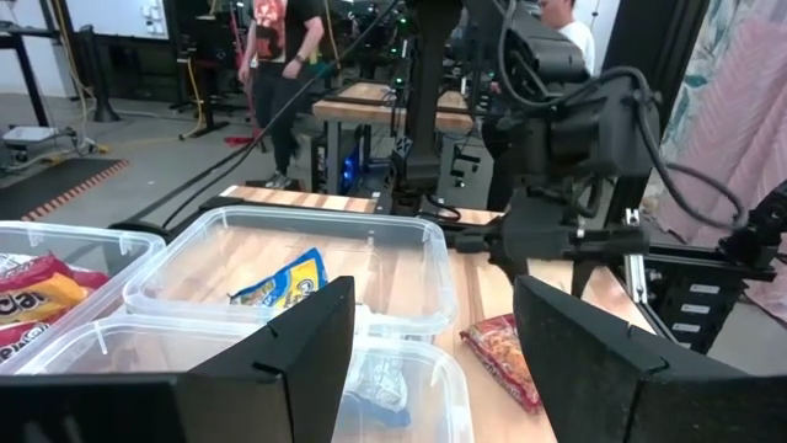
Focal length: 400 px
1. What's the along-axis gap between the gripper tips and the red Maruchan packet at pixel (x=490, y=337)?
34.1 cm
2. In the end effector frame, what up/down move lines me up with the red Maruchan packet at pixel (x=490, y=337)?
26.1 cm down
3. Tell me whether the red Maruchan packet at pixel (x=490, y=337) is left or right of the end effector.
Right
